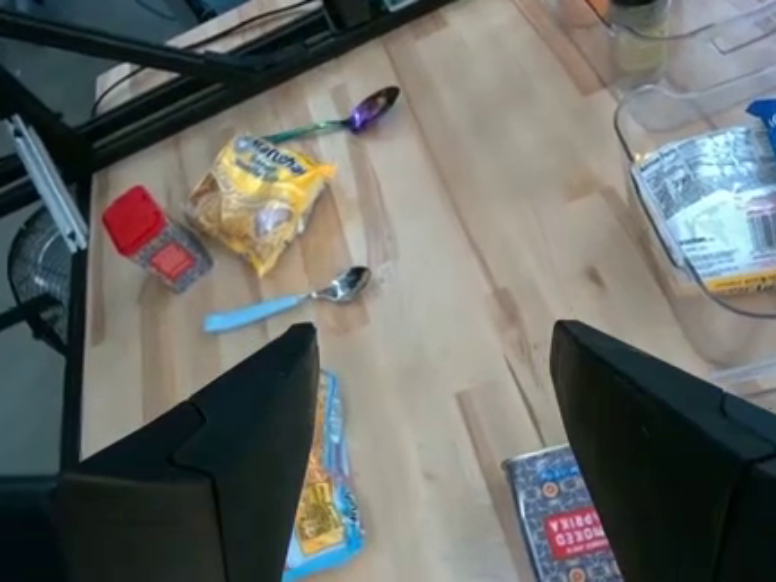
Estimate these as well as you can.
Straight-line range from the fingertips to the red-lidded spice jar at (153, 239): 44 centimeters.
Lining my fingers up with the spoon at (225, 320) takes a sideways move of 15 centimeters to the left.
In the gripper's forward direction, the gap from the tips to the spoon at (225, 320) measures 36 centimeters.
